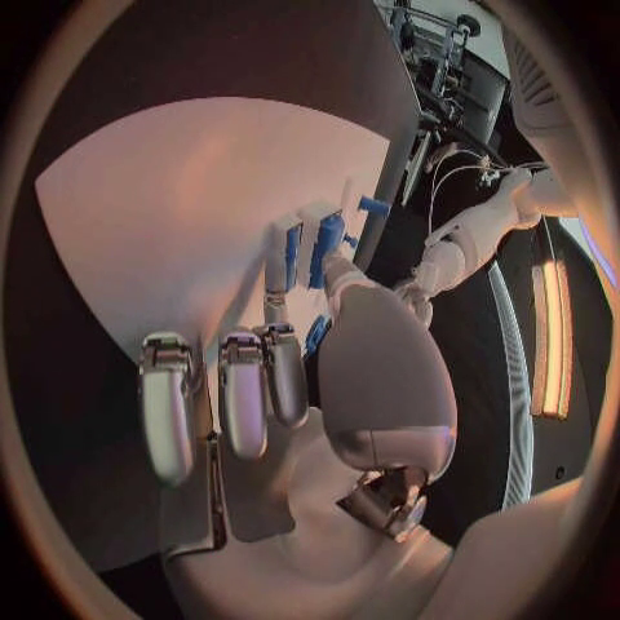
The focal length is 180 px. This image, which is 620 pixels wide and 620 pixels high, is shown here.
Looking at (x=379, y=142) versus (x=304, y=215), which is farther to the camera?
(x=379, y=142)

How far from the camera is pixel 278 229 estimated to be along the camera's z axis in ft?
0.391

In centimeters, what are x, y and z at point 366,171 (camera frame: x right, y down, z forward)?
(8.5, -15.8, 21.1)

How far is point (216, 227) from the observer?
3.30 inches

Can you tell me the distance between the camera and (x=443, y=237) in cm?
33.6

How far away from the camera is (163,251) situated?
0.064m

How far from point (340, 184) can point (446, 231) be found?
0.347m

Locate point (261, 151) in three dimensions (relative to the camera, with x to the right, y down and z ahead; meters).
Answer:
(-0.026, -0.073, 0.083)

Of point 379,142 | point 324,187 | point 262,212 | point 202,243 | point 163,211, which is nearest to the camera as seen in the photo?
point 163,211

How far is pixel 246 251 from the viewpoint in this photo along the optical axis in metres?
0.110

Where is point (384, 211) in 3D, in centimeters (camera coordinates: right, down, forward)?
(11.0, -11.2, 21.9)

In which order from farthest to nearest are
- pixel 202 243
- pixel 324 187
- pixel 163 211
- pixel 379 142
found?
1. pixel 379 142
2. pixel 324 187
3. pixel 202 243
4. pixel 163 211

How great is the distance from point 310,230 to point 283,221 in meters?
0.025

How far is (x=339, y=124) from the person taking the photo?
0.121m

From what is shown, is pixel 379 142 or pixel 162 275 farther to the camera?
pixel 379 142

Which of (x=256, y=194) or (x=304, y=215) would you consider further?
(x=304, y=215)

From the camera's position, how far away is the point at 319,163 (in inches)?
5.03

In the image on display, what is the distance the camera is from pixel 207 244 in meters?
0.083

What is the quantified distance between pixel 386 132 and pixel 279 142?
247 mm

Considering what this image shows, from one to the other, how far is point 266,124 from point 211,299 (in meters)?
0.090

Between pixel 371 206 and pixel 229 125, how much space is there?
0.215 metres

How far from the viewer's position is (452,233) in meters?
0.317

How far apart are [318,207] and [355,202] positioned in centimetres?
11.0
